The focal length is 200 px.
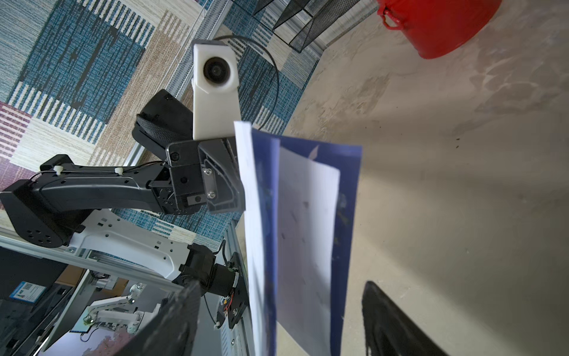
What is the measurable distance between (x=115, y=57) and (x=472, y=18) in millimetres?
847

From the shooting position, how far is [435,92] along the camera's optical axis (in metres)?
0.263

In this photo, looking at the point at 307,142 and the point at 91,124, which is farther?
the point at 91,124

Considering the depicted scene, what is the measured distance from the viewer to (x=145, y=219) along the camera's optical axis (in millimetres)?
733

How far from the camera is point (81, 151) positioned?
0.629 metres

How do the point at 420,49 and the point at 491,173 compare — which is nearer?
the point at 491,173

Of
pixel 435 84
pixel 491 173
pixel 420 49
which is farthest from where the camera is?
pixel 420 49

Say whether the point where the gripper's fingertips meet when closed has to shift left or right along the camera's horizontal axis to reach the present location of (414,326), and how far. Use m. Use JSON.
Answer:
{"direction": "right", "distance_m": 0.044}

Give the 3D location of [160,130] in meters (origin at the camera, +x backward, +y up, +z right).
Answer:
(-0.242, 0.052, -0.147)

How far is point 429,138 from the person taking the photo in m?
0.243

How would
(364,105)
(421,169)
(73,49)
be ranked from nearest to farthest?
(421,169), (364,105), (73,49)

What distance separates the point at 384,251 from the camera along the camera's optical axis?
230 millimetres

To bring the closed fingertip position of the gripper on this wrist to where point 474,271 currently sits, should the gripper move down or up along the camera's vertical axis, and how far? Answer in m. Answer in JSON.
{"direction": "down", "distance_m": 0.021}

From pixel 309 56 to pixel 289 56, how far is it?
8.7 centimetres

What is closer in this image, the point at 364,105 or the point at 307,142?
the point at 307,142

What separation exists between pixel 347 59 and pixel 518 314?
56.3cm

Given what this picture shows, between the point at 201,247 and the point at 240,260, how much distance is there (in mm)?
120

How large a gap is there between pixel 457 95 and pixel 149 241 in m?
0.563

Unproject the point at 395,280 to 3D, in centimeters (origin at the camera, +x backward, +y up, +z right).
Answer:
(-20.7, -10.1, 11.9)

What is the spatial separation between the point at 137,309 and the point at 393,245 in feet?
4.986

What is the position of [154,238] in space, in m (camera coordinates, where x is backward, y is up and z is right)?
(-0.434, -0.125, -0.276)

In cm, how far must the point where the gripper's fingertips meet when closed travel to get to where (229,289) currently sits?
48.0

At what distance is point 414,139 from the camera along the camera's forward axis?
0.260 metres

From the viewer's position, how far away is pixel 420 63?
307 mm

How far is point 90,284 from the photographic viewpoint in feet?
2.787

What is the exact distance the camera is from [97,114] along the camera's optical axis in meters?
0.626

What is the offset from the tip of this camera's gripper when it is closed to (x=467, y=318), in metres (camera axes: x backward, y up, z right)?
(-0.058, -0.051, 0.143)
